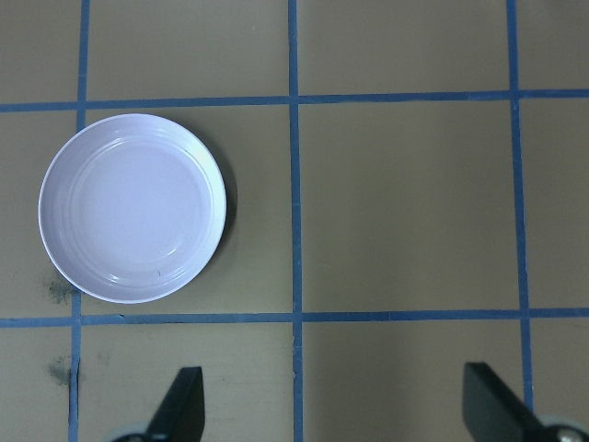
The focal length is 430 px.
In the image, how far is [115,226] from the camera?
18.18 inches

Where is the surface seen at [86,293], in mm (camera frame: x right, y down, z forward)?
(-230, 81, 460)

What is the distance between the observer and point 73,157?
0.45 metres

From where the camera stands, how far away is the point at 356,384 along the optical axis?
17.51 inches

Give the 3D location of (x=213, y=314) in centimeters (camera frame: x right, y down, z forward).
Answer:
(-9.2, 10.2, 45.5)

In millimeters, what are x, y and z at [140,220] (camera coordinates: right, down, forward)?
(-173, 2, 462)

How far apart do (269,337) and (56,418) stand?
0.797ft

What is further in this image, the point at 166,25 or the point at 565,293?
the point at 166,25

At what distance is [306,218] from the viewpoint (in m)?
0.46

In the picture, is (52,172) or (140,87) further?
(140,87)

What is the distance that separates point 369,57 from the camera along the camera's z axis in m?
0.47

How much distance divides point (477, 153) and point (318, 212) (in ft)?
0.60

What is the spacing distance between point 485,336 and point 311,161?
26.0 cm

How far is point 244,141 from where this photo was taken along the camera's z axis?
469 mm

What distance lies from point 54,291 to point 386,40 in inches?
18.02

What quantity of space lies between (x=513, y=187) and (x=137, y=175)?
407 millimetres

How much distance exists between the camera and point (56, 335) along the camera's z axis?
458 millimetres

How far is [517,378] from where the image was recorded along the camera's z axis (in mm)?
440

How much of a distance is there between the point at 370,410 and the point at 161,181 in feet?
1.08

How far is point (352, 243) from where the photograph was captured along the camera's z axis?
0.46 meters
